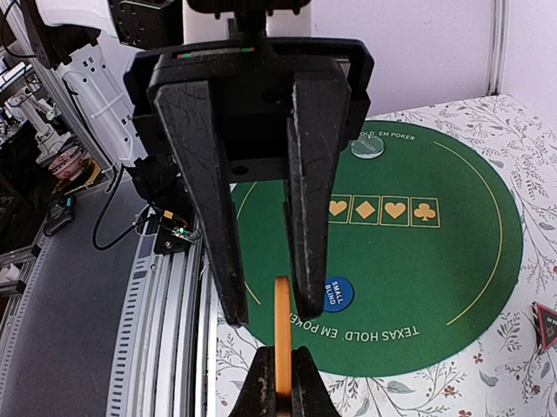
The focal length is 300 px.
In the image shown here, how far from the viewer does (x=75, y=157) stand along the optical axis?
73.0 cm

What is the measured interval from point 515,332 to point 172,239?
1.720ft

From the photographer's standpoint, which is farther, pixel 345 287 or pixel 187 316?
pixel 187 316

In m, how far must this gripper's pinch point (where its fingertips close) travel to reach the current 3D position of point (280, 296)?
0.022

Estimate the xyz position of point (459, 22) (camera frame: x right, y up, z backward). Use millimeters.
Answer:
(397, 409, -485)

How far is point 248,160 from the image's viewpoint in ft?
0.432

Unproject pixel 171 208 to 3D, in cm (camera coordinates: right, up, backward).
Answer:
(-18.7, -0.2, -49.2)

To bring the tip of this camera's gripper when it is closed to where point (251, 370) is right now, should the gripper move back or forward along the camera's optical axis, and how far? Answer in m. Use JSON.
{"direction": "back", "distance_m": 0.017}

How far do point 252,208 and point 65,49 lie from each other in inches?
14.99

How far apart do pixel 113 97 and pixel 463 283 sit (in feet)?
1.730

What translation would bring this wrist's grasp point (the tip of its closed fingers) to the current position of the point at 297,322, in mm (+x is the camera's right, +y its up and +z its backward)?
(20, -90, -251)

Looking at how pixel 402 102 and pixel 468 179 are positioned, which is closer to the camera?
pixel 468 179

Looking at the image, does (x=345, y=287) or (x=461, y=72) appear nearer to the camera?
(x=345, y=287)

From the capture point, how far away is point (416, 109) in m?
0.576

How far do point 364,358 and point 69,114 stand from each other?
0.779 metres

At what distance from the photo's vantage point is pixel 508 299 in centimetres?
27.8

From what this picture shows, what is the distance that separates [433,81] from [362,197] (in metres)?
0.396

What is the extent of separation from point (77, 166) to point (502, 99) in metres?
1.150

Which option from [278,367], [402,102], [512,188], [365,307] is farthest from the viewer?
[402,102]

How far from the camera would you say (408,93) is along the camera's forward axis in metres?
0.620

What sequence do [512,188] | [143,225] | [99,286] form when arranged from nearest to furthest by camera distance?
[512,188]
[99,286]
[143,225]

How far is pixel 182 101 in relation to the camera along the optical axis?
8.6cm

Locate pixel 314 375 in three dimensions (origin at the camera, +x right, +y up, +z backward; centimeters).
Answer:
(1.0, -4.7, -7.2)

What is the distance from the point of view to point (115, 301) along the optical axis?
437 millimetres

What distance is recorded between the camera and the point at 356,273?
0.369 metres

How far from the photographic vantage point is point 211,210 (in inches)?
3.26

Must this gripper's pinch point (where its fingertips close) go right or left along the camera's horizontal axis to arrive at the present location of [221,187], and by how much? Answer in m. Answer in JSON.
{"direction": "left", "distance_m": 0.018}
